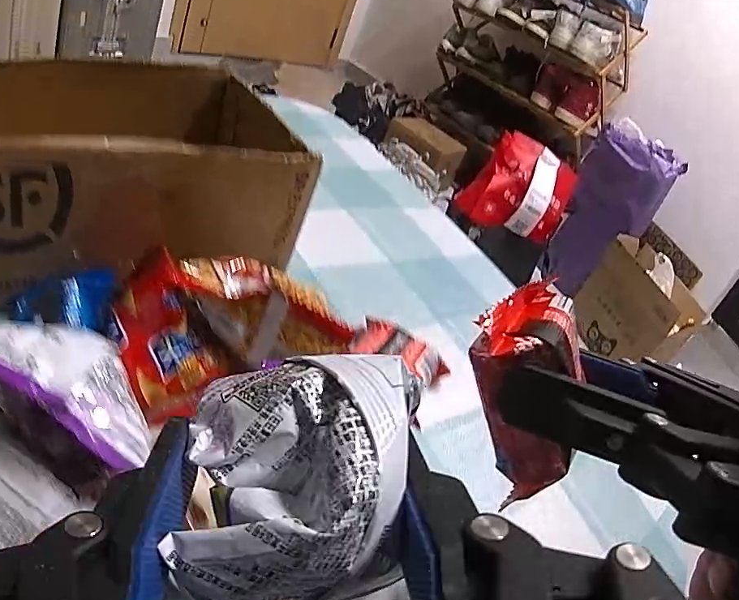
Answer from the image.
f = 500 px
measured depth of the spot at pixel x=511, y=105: 169 centimetres
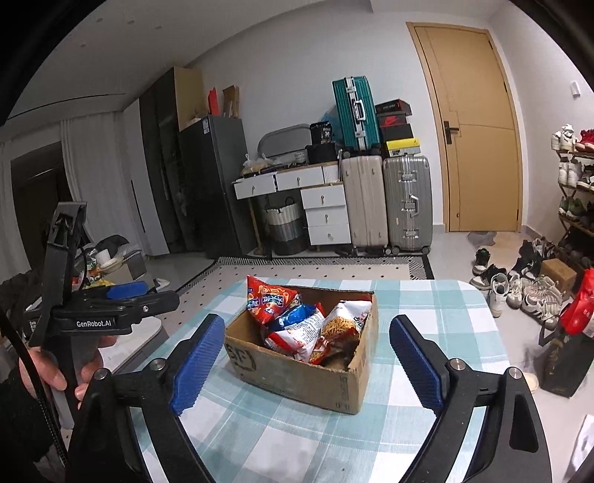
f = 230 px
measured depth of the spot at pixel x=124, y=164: 214 centimetres
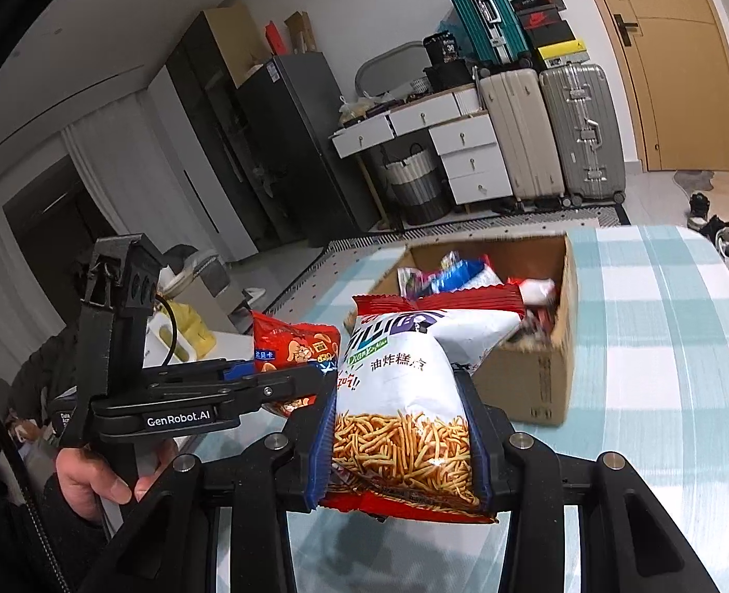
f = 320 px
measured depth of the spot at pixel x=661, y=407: 16 centimetres
